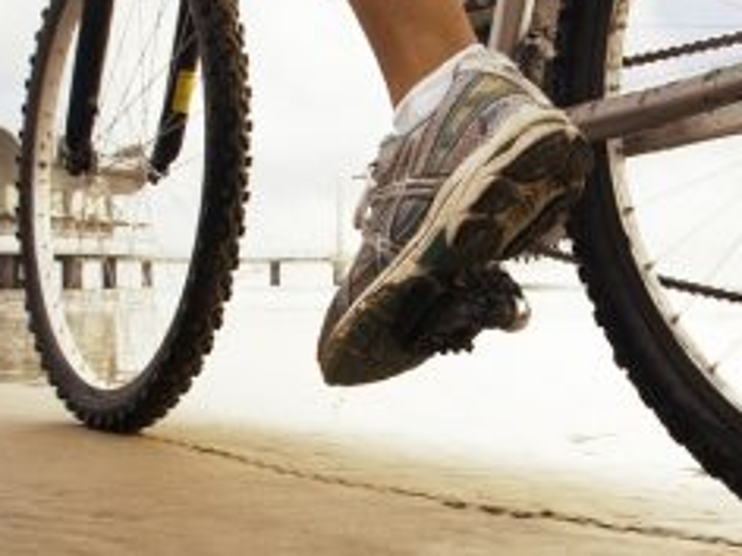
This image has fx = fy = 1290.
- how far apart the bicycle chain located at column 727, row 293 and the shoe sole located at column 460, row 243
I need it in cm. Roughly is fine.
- around 26 centimetres
